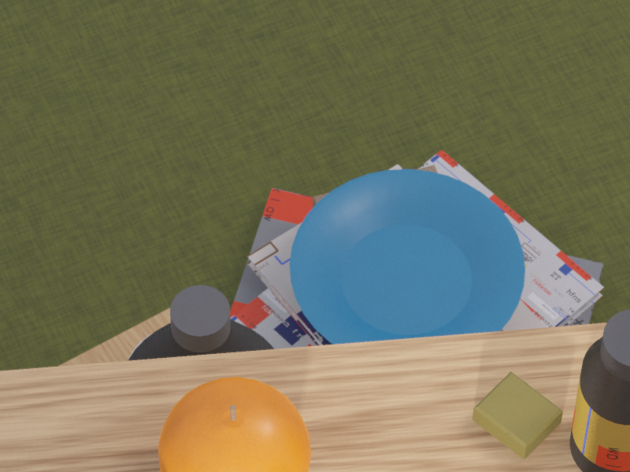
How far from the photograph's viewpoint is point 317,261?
174.2cm

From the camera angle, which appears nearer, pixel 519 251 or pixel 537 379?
pixel 537 379

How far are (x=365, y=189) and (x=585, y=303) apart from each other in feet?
0.505

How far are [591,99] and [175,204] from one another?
284 millimetres

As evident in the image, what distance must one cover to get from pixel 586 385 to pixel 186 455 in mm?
182

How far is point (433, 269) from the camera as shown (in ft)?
5.739

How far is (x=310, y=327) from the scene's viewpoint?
1.764m

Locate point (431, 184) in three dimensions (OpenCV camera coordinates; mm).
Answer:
(71, -31, 1768)

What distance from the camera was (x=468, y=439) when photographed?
136.4 cm

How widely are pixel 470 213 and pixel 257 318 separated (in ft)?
0.479

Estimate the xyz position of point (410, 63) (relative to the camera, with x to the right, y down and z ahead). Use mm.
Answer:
(63, -114, 1921)

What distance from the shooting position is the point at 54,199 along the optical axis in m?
1.860

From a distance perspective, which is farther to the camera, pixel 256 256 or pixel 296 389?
pixel 256 256

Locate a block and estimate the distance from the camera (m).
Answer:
(517, 415), 1.355 m

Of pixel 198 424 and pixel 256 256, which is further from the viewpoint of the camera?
pixel 256 256

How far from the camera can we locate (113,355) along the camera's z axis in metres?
1.797

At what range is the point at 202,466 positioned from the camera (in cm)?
129.2

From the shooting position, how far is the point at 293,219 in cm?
183.1
